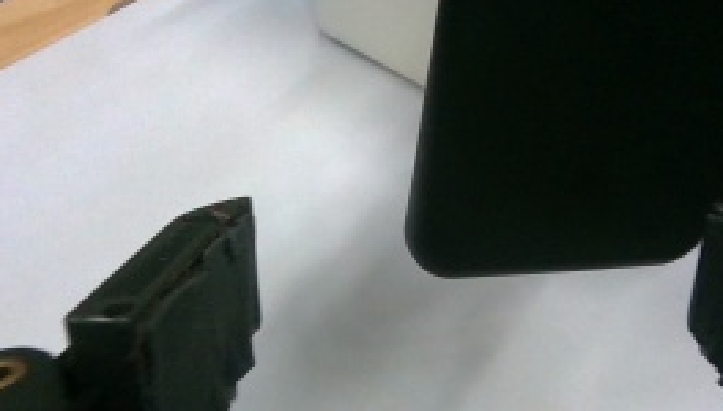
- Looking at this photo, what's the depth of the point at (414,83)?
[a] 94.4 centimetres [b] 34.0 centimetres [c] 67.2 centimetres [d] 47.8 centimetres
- [b] 34.0 centimetres
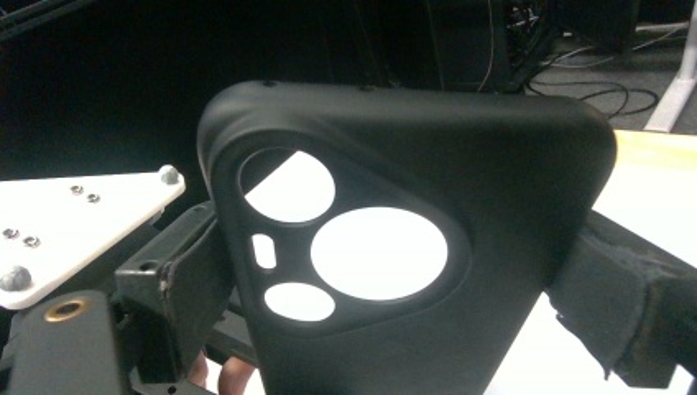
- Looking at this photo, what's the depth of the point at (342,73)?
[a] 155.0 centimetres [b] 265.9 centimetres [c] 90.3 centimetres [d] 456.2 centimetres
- [a] 155.0 centimetres
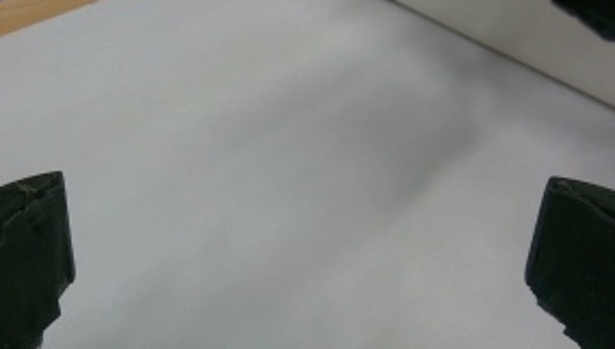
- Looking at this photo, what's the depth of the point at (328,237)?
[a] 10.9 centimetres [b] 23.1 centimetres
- [b] 23.1 centimetres
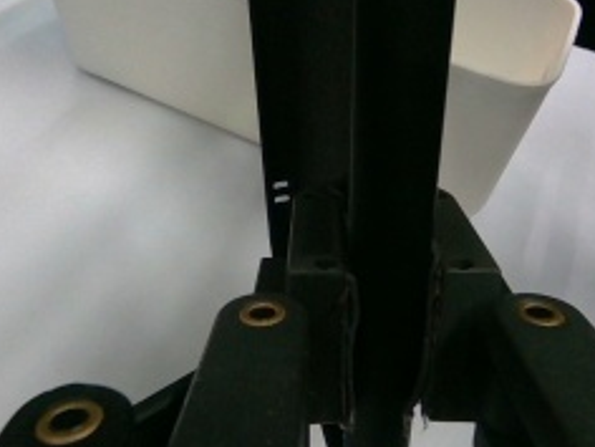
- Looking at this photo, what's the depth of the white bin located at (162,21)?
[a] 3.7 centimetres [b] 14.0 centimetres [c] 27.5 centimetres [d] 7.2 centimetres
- [c] 27.5 centimetres
